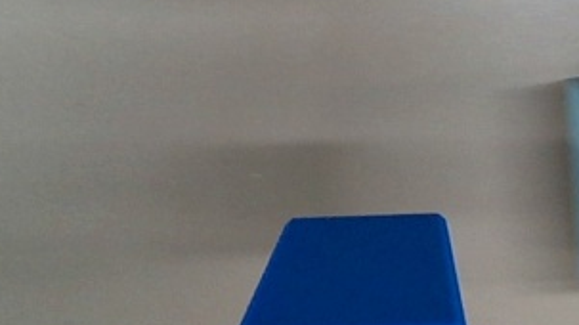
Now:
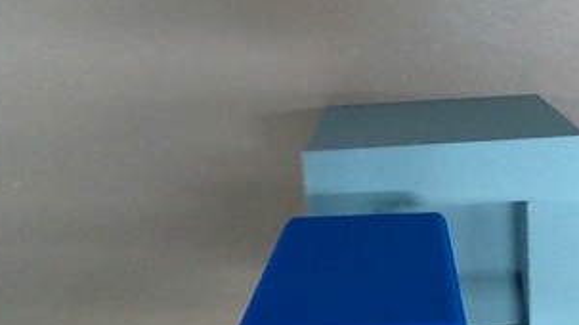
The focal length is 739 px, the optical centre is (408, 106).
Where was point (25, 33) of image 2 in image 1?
[256, 22]
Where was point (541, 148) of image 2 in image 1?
out of view
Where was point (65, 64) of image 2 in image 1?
[298, 51]
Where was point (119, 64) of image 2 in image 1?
[352, 48]
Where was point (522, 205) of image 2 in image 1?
out of view
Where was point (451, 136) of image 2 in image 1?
out of view
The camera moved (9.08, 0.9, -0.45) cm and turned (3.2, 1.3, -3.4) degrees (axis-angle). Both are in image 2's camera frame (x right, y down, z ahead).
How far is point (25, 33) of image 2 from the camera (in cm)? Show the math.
Same point in image 1: (256, 22)
Lens distortion: small
Corrected for the turn = (256, 22) rotated by (-3.2, -1.3, 3.4) degrees = (243, 54)
Parallax in x = 243 − 25 = 218 px
Pixels from centre = 243 − 408 = -165 px
Depth = (focal length × move right − pixels from centre × move ahead) / parallax = (739 × 9.08 − (-165) × (-0.45)) / 218 = (6710.12 − 74.25) / 218 = 6635.87 / 218 = 30.4 cm
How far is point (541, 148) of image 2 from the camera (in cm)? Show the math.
Same point in image 1: out of view, so can't triangulate
Depth by eye ≈ 23.0 cm
